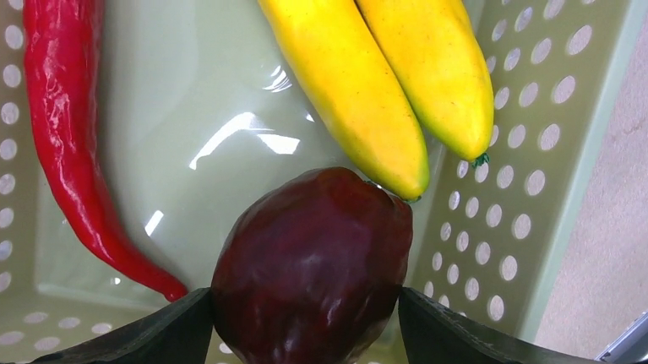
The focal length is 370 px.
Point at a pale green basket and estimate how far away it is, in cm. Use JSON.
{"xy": [214, 134], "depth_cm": 17.5}
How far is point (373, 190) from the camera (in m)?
0.126
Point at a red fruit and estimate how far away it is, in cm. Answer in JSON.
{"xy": [308, 278], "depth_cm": 10.9}
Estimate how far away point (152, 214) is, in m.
0.180
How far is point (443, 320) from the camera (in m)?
0.101
